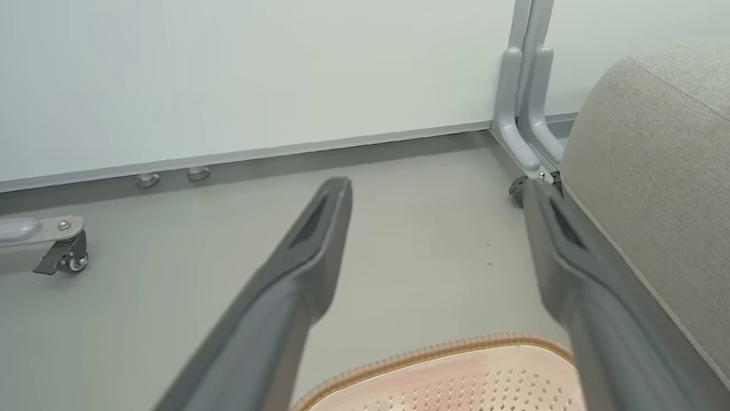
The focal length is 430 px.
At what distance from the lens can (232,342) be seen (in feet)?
0.225

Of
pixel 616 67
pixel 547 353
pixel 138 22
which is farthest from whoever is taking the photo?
pixel 138 22

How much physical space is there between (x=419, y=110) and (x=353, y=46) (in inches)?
7.09

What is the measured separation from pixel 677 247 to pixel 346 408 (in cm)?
38.5

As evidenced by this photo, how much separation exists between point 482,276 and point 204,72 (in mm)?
532

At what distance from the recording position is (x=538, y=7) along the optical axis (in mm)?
713

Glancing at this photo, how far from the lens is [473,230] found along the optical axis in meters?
0.736

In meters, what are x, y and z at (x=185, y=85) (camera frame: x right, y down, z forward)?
(-0.275, -0.188, 0.695)

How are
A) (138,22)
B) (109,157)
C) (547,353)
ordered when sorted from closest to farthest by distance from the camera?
(547,353), (138,22), (109,157)

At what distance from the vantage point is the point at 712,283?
0.398 meters

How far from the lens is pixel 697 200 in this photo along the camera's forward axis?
0.403 m

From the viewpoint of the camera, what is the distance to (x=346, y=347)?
593 millimetres

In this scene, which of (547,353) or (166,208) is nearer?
(547,353)

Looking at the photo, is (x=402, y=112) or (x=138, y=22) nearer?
(x=138, y=22)

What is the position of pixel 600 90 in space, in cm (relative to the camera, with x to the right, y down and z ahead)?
(32.4, -15.8, 54.7)

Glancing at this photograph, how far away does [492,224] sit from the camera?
2.438 feet

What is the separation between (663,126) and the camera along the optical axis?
0.445 meters

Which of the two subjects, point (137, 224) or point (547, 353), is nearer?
point (547, 353)

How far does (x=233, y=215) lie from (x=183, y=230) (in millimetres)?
81

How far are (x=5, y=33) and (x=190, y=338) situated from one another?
1.549 ft

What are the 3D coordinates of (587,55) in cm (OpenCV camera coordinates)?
(44.4, -30.0, 79.1)

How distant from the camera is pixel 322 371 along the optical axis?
22.46 inches

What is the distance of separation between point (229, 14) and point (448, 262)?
0.498 m
